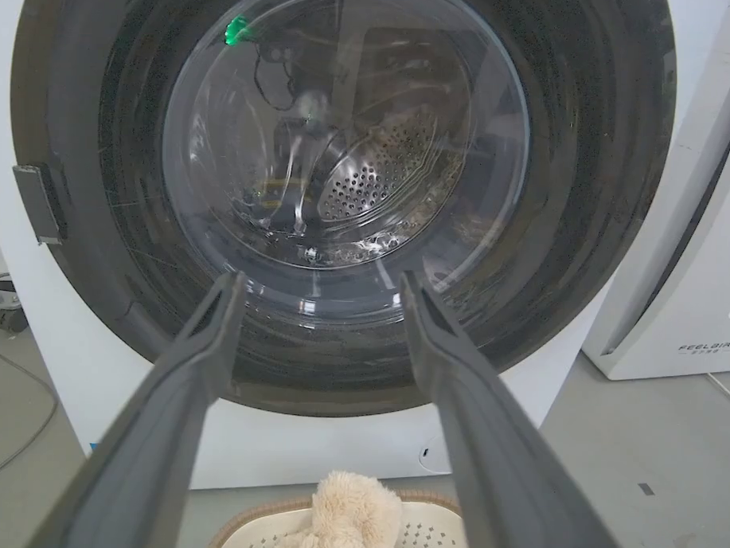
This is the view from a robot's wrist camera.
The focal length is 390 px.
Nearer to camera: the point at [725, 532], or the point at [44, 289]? Closer: the point at [44, 289]
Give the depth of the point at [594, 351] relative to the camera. Depth: 863 mm.
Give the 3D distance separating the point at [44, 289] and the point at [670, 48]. They're about 537 mm apart.
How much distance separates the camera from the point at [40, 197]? Roughly 256 mm.
